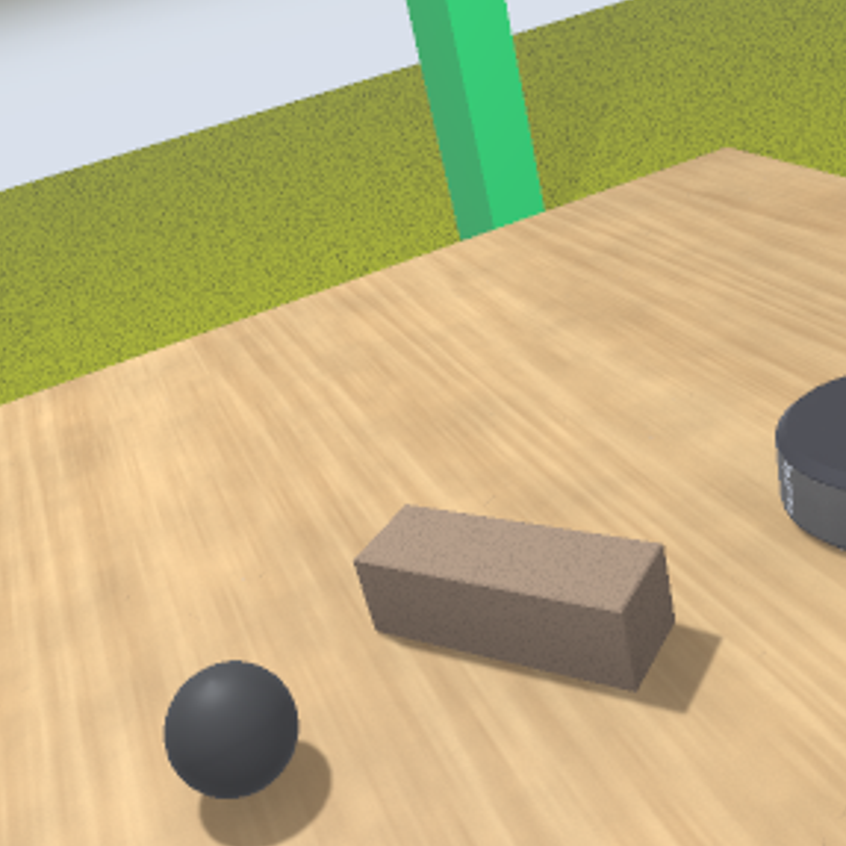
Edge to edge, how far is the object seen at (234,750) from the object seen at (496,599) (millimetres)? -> Roughly 52 millimetres.
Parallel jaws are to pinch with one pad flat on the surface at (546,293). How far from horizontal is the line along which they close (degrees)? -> Roughly 90 deg.
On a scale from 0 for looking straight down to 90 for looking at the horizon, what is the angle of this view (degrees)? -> Roughly 62 deg.
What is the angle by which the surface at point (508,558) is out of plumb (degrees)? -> Roughly 90 deg.
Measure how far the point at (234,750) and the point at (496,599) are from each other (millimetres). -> Roughly 97 millimetres.
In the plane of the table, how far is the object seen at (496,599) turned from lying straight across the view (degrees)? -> Roughly 32 deg.
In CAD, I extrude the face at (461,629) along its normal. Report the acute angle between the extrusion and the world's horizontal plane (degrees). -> Roughly 0 deg.
